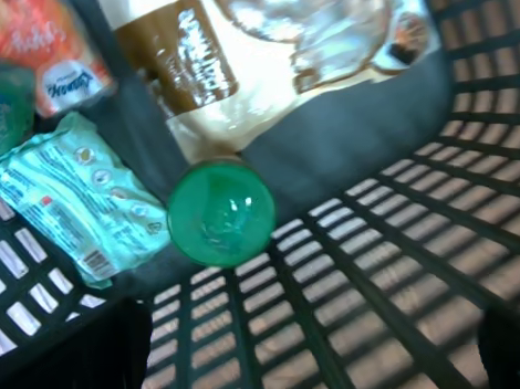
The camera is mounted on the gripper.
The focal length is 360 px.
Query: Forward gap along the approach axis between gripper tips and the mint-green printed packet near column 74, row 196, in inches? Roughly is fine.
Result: 6 in.
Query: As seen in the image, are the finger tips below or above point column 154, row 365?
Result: The finger tips appear above point column 154, row 365 in the image.
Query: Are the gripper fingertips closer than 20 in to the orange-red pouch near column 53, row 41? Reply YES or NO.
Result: YES
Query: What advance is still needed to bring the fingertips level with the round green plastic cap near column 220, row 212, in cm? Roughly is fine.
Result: Approximately 12 cm.
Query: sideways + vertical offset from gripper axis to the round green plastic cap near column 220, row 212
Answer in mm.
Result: Move 56 mm to the left and 35 mm down.
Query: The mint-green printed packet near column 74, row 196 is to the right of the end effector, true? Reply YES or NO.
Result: NO
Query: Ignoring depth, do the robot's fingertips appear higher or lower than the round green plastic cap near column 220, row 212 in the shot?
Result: In the shot, the robot's fingertips appear lower than the round green plastic cap near column 220, row 212.
